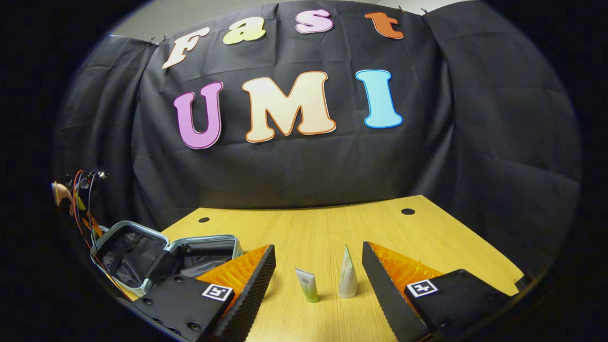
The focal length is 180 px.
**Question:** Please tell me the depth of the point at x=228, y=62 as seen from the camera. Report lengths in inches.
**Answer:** 26.6 inches from the camera.

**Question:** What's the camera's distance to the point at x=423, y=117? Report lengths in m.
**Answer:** Somewhere near 0.664 metres.

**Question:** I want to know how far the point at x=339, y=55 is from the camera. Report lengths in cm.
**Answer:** About 65.5 centimetres from the camera.

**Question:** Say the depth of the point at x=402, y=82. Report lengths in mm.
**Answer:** The point at x=402, y=82 sits about 646 millimetres away.

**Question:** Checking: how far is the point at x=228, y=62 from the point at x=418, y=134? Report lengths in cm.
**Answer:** ~100.3 centimetres

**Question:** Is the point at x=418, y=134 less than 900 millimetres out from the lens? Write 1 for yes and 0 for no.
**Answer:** 1

